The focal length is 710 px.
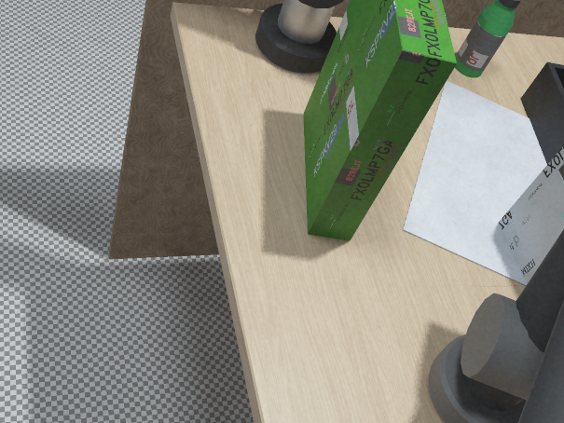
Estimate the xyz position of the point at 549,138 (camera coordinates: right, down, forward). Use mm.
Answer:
(381, -104, 1000)

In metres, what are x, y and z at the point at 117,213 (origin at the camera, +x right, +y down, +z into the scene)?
(-0.354, 0.005, 1.543)

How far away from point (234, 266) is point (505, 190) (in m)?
0.406

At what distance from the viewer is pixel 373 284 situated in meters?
0.789

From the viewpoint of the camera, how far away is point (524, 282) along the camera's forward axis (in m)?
0.849

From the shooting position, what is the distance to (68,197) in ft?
5.754

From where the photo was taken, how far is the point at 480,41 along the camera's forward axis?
1031 millimetres

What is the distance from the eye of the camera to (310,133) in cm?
86.8

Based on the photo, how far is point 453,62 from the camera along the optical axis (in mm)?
609

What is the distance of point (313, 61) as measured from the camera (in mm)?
959

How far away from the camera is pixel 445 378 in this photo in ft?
2.292

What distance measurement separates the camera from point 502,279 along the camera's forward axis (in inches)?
33.33

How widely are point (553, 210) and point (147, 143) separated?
32.39 inches

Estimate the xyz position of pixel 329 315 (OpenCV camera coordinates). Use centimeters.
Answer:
(5.0, 11.0, 74.8)
